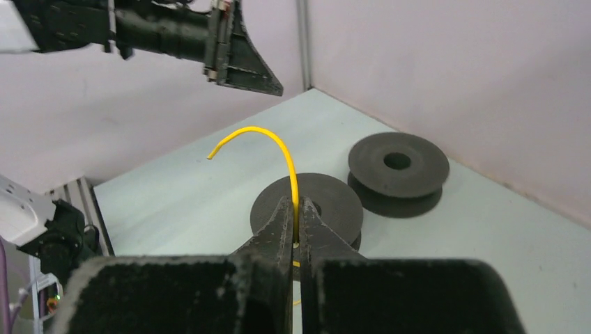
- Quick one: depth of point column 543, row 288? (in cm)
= 46.1
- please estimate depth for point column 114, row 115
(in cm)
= 73.3
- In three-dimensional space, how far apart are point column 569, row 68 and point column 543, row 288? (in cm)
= 35.1
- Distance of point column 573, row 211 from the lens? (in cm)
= 55.8
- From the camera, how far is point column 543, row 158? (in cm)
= 56.1
